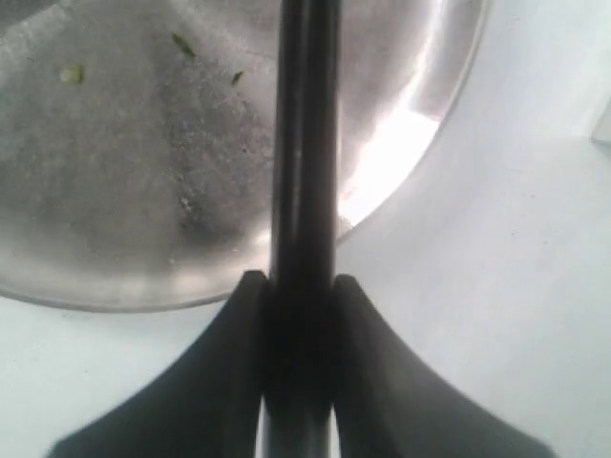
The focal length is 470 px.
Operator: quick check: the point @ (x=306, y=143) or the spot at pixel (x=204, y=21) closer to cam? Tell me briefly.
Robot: Should be the point @ (x=306, y=143).
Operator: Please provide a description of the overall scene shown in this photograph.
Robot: A black, rod-like object runs vertically through the middle of the view, with dark, blurred gripper fingers meeting around it near the bottom. Behind it, a round, shiny metal vessel with a few small green bits inside rests on a pale surface. Part of another pale object is visible at the right edge.
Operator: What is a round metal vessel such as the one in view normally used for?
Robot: Holding or preparing food.
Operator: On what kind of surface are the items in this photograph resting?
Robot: They are resting on a plain, white or pale grey surface.
